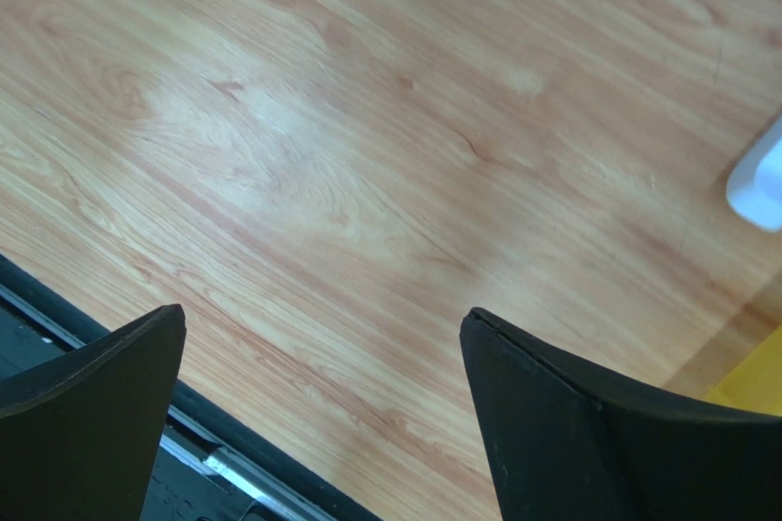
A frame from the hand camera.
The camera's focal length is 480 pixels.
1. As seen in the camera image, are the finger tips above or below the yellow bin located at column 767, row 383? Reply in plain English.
In the camera image, the finger tips are above the yellow bin located at column 767, row 383.
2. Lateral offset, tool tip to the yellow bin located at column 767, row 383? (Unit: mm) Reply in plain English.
227 mm right to line up with the yellow bin located at column 767, row 383.
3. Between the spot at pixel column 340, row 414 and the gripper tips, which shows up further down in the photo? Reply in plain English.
In the photo, the spot at pixel column 340, row 414 appears further down.
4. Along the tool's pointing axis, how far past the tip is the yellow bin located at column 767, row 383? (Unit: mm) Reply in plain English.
I'd say 23 mm.
